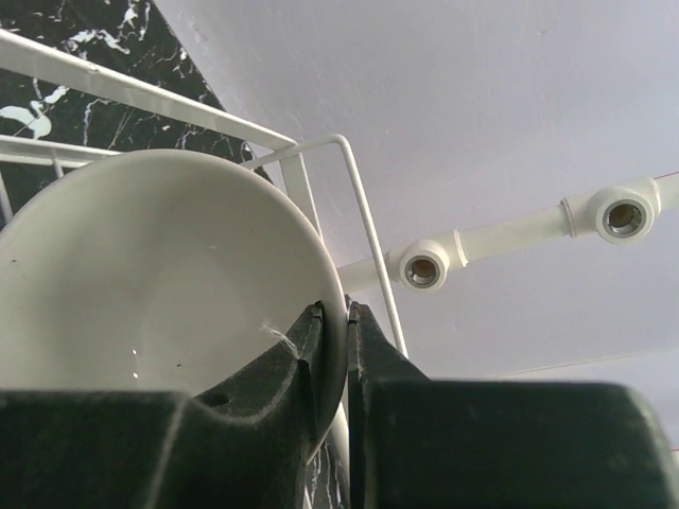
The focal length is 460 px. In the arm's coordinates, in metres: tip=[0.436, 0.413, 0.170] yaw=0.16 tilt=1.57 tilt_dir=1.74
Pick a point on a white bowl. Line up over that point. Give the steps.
White bowl: pixel (160, 260)
Spot straight below the gripper: (213, 344)
Offset right in the picture ≈ -0.028 m
Offset up in the picture ≈ 0.020 m
Picture right, in the arm's axes = (cos(yaw), sin(yaw)) = (cos(0.16), sin(0.16)) = (0.987, 0.159)
Picture up, in the arm's axes = (-sin(yaw), cos(yaw)) = (-0.159, 0.987)
Move = offset right · picture right + offset up · picture up = -0.028 · (0.987, 0.159) + 0.020 · (-0.159, 0.987) = (-0.031, 0.015) m
Goal = tip + move = (0.436, 0.413) + (-0.031, 0.015) = (0.405, 0.428) m
Length of the move = √((-0.031)² + 0.015²) = 0.034 m
Lined up before the move (within 0.02 m)? 0.034 ≥ 0.02, so no
